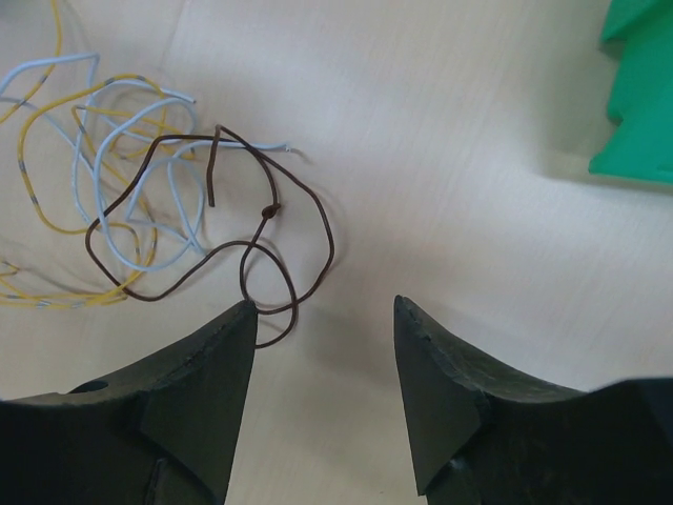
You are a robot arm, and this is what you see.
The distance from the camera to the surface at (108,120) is 19.2 cm.
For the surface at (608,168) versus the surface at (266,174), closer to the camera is the surface at (608,168).
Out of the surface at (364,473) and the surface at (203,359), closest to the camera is the surface at (203,359).
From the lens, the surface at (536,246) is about 17.0 cm away.
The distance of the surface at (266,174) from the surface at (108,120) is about 8.1 cm.
